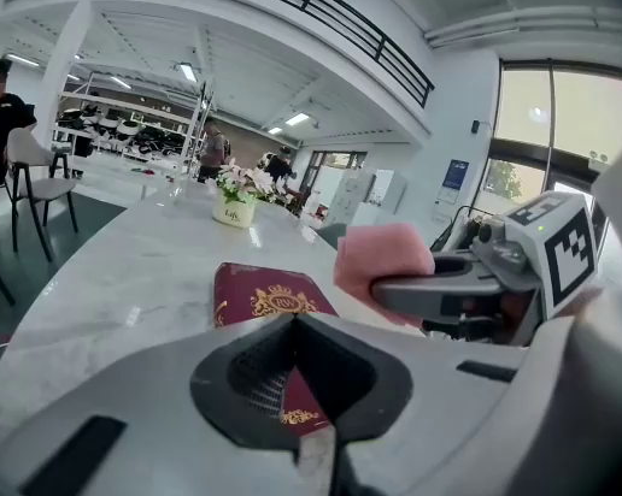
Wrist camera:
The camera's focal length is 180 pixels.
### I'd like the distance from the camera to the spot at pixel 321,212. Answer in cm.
Approx. 466.4 cm.

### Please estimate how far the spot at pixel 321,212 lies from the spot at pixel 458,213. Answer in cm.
Approx. 309.3 cm.

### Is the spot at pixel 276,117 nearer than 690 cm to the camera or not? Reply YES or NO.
YES.

